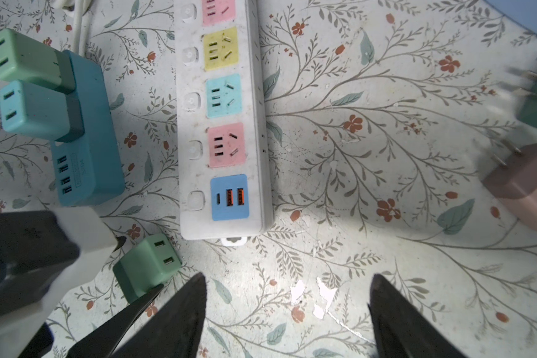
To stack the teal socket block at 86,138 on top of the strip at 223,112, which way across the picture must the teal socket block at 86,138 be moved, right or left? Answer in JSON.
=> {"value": "right"}
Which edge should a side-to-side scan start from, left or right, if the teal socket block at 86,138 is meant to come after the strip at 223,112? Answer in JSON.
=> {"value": "right"}
